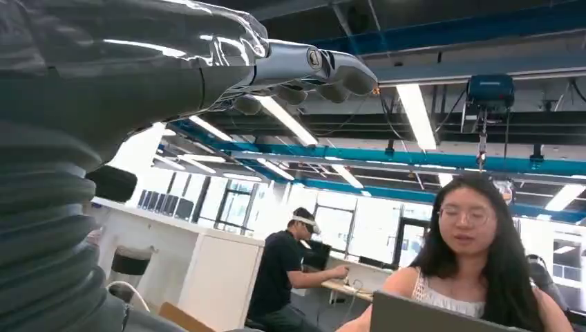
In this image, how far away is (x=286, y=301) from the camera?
6.669 ft

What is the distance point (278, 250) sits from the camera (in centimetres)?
205.9

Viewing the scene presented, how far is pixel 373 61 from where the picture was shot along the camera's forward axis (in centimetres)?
277.9

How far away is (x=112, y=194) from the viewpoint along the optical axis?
100.7cm
